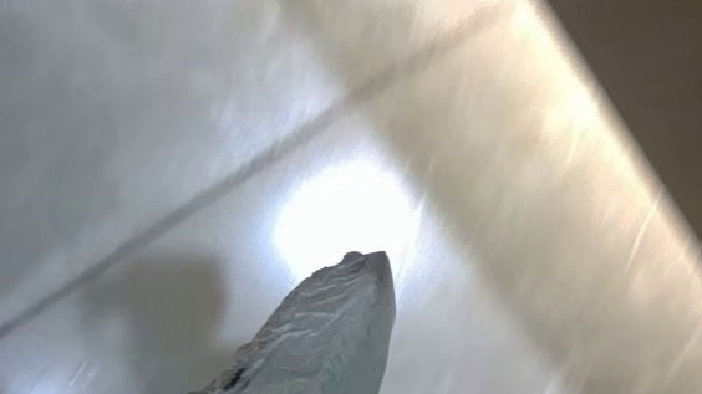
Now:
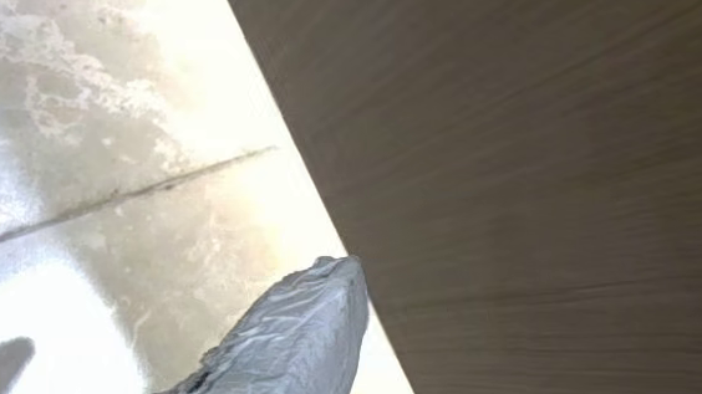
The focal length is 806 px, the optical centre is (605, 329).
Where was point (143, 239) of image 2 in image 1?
[420, 102]
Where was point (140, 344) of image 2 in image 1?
[435, 187]
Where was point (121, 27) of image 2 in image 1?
out of view
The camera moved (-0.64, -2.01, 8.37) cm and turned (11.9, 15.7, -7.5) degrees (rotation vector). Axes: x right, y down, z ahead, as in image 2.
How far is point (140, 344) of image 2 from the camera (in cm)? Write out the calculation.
In image 1: (435, 187)
Lens distortion: small
Corrected for the turn = (435, 187) rotated by (-11.9, -15.7, 7.5) degrees = (201, 313)
Shift in x = 201 - 140 = 61 px
Pixels from centre = 201 - 605 = -404 px
Depth = (focal length * move right - pixels from centre * move ahead) / shift = (806 * (-0.64) - (-404) * 8.37) / 61 = (-515.84 - (-3381.48)) / 61 = 2865.64 / 61 = 47.0 cm
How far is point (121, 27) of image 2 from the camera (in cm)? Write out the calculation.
In image 1: out of view, so can't triangulate
Estimated depth: about 46.2 cm
